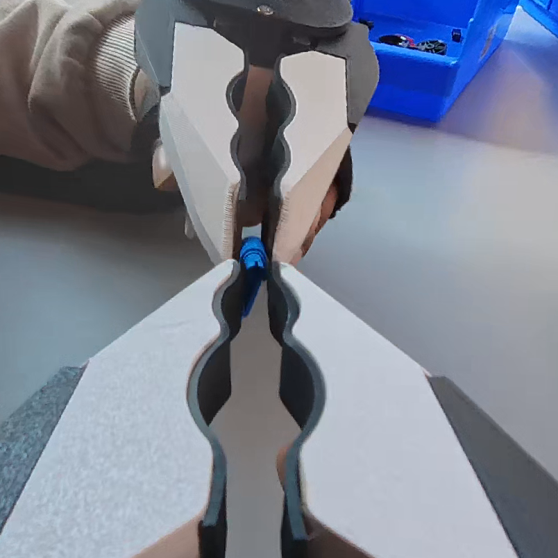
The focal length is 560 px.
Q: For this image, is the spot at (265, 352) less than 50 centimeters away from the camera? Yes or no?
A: Yes
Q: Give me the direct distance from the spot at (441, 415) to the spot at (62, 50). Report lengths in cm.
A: 30.9 centimeters
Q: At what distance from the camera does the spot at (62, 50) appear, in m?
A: 0.315 meters
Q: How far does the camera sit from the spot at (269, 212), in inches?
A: 6.5 inches
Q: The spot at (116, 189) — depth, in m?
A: 0.332 meters
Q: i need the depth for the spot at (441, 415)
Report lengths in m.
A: 0.086 meters
